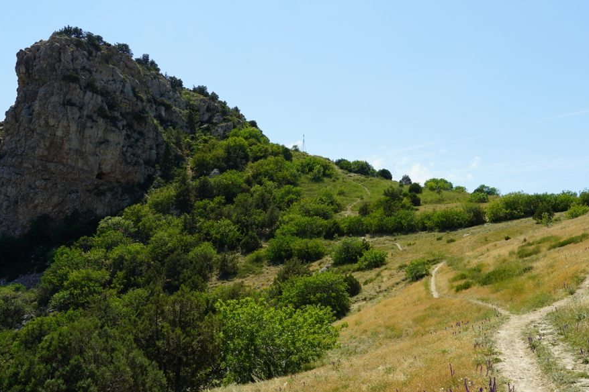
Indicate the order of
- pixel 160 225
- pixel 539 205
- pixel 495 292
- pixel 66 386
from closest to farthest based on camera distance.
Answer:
1. pixel 66 386
2. pixel 495 292
3. pixel 539 205
4. pixel 160 225

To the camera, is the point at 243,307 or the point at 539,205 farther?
the point at 539,205

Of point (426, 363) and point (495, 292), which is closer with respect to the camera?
point (426, 363)

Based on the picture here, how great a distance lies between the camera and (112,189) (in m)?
84.5

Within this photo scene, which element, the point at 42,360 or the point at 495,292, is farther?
the point at 495,292

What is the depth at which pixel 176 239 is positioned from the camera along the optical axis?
6399 centimetres

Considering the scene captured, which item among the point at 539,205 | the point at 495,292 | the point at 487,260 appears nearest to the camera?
the point at 495,292

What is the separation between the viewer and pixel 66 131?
80.4 m

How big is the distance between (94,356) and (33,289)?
160 ft

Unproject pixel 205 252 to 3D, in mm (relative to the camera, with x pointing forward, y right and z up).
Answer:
(58418, -13970, -9265)

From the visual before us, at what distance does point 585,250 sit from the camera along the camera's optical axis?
21.9 meters

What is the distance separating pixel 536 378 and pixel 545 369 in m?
0.65

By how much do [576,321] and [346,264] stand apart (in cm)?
4016

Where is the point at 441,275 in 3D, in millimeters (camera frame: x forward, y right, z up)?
(33127, 14637, -7944)

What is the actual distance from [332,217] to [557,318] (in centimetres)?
5993

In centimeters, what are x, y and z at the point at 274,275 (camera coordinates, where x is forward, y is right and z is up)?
(5366, -282, -1226)

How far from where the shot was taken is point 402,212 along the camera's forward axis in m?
66.2

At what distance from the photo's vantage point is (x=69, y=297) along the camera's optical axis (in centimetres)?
5145

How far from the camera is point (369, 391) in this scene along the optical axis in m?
10.4

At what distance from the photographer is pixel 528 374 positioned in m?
8.76

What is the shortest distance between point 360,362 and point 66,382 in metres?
13.2

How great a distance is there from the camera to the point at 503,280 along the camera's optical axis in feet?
76.6

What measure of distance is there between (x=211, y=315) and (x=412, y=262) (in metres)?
24.3
